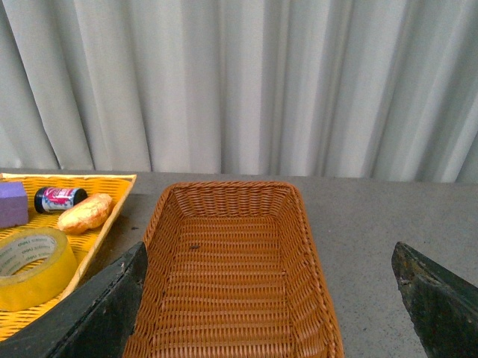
Suppose the picture were reflected as in a mirror. Where would the tape sit relative to the gripper, left or right?
right
Someone facing the camera is told to glance toward the tape. With 12 o'clock straight ahead, should they glance nearer 9 o'clock or 3 o'clock?
3 o'clock
